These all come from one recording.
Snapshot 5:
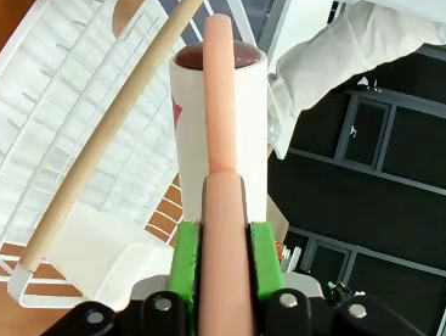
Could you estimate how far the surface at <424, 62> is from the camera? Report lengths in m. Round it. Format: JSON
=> {"estimate_m": 4.9}
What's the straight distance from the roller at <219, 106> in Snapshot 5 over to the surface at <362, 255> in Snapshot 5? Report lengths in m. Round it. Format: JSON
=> {"estimate_m": 4.8}
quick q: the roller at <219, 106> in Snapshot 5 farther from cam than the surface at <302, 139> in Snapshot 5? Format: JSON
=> {"estimate": false}
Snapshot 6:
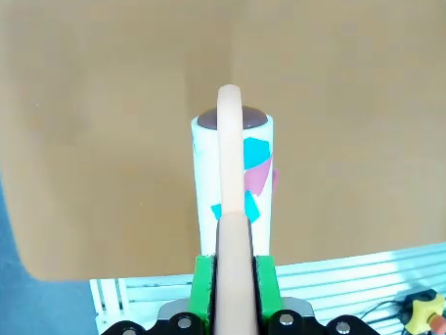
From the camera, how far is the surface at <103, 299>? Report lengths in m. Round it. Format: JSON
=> {"estimate_m": 0.5}
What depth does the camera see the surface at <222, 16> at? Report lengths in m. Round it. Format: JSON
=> {"estimate_m": 0.4}
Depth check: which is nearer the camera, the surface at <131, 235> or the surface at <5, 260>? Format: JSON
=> {"estimate": "surface at <131, 235>"}
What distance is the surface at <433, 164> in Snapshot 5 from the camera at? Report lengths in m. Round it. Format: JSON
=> {"estimate_m": 4.6}
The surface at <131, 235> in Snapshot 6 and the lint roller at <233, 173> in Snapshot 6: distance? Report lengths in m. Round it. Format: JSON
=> {"estimate_m": 0.3}
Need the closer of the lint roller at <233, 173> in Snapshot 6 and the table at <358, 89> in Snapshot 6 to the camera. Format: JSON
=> {"estimate": "lint roller"}
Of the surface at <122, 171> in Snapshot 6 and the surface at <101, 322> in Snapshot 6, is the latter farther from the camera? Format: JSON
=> {"estimate": true}
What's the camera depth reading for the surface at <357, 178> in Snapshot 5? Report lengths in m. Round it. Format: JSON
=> {"estimate_m": 4.8}
